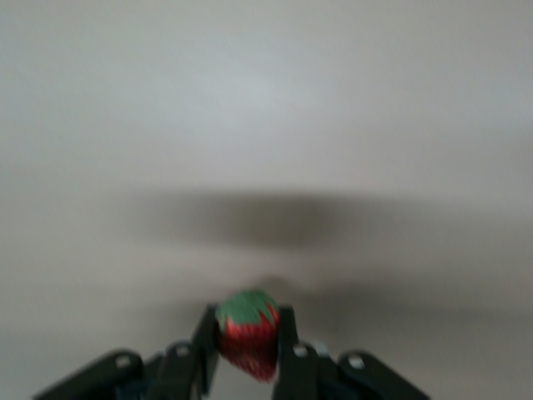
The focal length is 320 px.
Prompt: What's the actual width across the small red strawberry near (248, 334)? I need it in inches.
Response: approx. 1.0 inches

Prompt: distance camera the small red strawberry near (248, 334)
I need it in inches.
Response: approx. 5.1 inches

